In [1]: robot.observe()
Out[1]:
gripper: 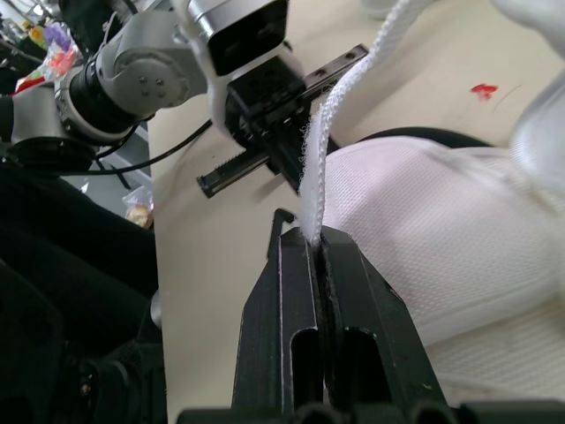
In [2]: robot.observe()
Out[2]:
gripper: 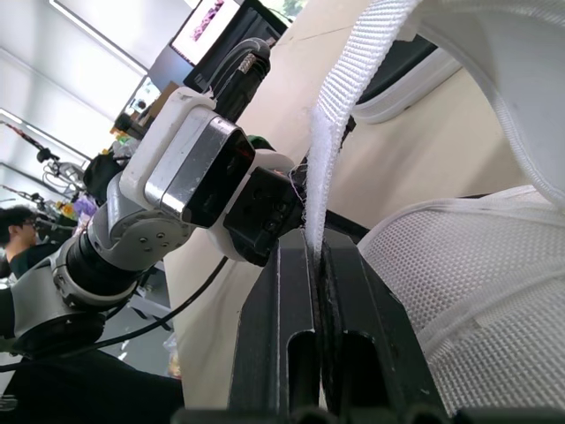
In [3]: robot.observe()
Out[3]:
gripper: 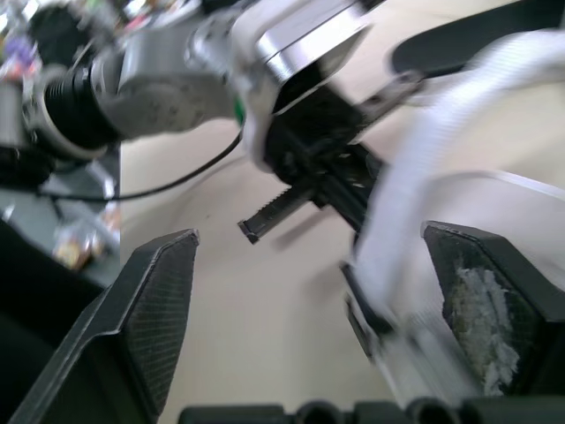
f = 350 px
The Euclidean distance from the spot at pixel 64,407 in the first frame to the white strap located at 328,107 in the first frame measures 28 cm.
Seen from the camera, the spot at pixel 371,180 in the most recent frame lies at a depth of 16 cm.
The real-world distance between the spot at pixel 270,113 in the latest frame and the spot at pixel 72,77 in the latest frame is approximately 16 cm.
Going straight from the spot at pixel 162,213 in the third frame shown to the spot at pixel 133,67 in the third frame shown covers 13 cm.
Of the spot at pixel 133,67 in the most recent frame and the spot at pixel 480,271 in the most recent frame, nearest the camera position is the spot at pixel 480,271 in the most recent frame.
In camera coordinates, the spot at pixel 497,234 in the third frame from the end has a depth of 11 cm.
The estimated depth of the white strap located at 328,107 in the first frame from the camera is 9 cm.
